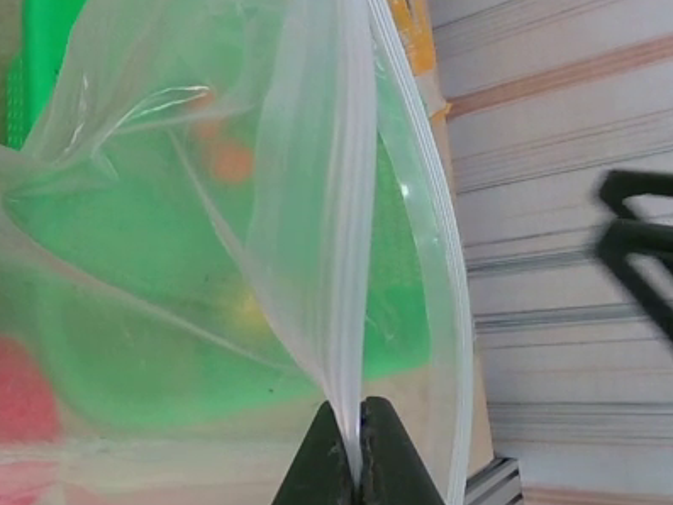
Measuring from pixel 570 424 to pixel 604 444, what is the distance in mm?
44

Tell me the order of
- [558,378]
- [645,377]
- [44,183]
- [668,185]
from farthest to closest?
[558,378] → [645,377] → [44,183] → [668,185]

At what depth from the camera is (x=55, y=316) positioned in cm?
33.1

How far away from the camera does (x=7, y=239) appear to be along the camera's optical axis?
33.3 cm

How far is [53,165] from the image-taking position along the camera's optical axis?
12.22 inches

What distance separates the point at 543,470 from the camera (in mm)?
850

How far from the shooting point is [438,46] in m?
0.910

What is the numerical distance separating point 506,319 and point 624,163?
0.247 meters

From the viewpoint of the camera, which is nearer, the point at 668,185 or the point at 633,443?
the point at 668,185

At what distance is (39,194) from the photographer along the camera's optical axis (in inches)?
12.60

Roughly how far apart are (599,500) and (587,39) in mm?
561

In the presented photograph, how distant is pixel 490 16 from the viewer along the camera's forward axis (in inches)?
33.95

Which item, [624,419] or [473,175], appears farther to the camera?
[473,175]

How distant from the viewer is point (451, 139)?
2.969ft

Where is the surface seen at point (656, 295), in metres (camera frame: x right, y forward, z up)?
(0.107, 0.220, -0.014)

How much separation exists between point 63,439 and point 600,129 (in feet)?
2.257

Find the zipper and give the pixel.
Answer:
(360, 138)

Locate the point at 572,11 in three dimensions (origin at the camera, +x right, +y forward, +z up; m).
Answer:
(0.295, 0.800, 0.302)
